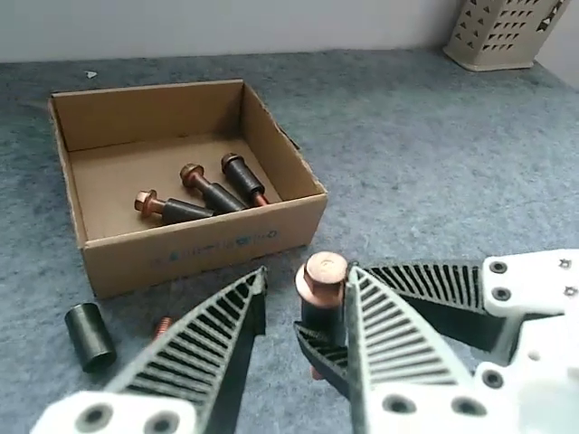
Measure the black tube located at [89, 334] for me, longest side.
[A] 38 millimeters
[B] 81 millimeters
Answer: [A] 38 millimeters
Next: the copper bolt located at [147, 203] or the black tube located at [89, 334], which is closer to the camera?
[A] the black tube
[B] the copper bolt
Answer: [A] the black tube
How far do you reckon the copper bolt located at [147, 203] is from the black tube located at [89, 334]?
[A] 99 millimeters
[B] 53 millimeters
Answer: [A] 99 millimeters
